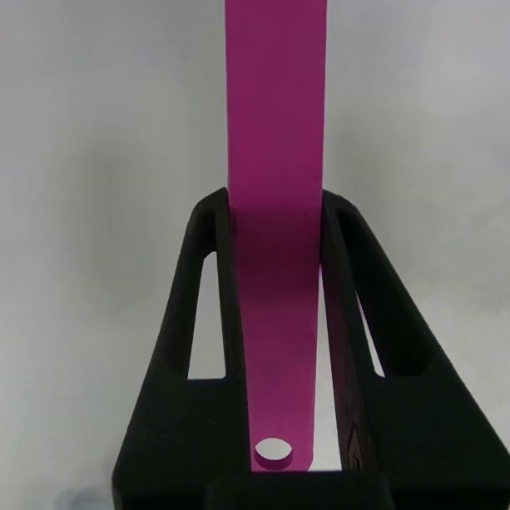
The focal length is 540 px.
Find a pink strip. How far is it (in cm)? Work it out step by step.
Pixel: (276, 8)
Opposite edges: (230, 203), (321, 203)
Size in pixels = 321 - 230 = 91 px
True size ≈ 1.9 cm
Distance from the camera = focal length * true size / size in pixels = 540 * 1.9 / 91 = 11.3 cm
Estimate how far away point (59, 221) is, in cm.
18.4
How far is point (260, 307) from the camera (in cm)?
12.2
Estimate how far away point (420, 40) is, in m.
0.18
